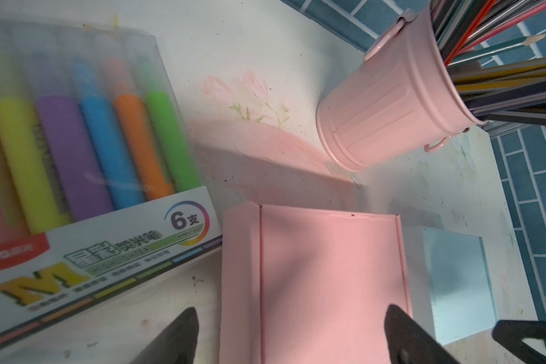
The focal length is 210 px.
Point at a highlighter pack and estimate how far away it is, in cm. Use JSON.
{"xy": [103, 212], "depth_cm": 11.2}
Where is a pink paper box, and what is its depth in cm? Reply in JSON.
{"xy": [314, 267], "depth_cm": 12.5}
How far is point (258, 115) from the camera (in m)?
0.196
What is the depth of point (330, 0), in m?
0.285
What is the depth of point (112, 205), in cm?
11.5
